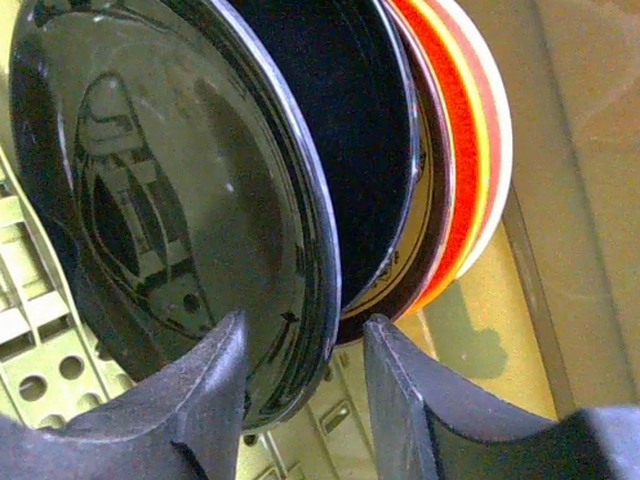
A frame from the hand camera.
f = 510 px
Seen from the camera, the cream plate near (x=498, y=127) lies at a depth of 17 centimeters.
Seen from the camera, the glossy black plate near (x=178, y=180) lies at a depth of 14 centimeters.
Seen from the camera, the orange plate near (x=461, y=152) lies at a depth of 17 centimeters.
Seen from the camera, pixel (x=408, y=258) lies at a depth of 17 centimeters.
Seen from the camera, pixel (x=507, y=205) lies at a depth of 24 centimeters.
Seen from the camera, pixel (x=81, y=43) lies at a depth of 15 centimeters.
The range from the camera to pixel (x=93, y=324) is 21 centimeters.
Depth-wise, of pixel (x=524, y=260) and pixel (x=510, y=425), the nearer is pixel (x=510, y=425).
